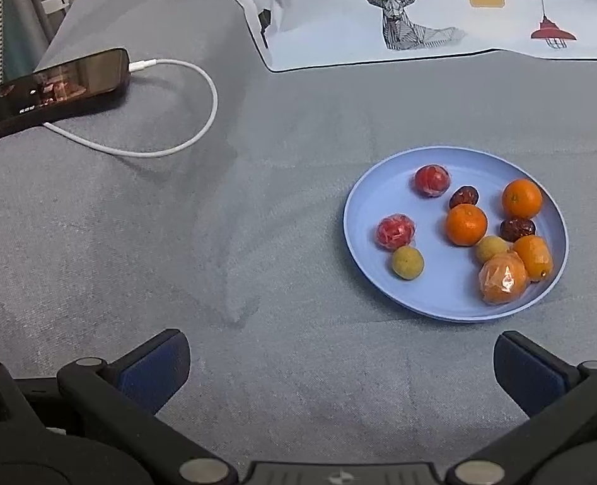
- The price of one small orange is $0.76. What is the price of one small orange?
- $0.76
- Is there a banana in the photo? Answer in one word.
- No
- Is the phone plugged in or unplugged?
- Plugged in
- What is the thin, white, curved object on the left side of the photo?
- A charging cable
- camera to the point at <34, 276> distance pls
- 0.242 m
